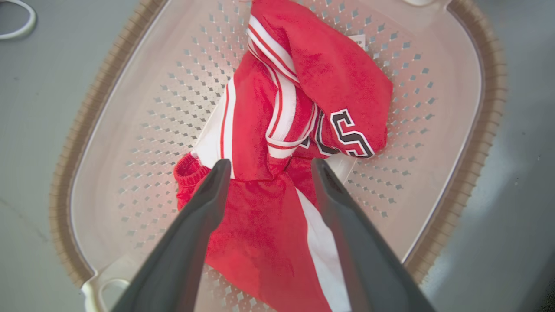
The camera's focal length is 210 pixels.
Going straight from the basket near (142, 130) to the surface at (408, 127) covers 9.5 inches.
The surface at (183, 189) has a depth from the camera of 9.8 inches.
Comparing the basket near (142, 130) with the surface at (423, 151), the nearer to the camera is the surface at (423, 151).
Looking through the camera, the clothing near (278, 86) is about 8.5 inches away.
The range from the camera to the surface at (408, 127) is 7.6 inches.
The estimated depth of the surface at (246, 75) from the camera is 9.0 inches.
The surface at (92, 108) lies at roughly 5.6 inches from the camera.
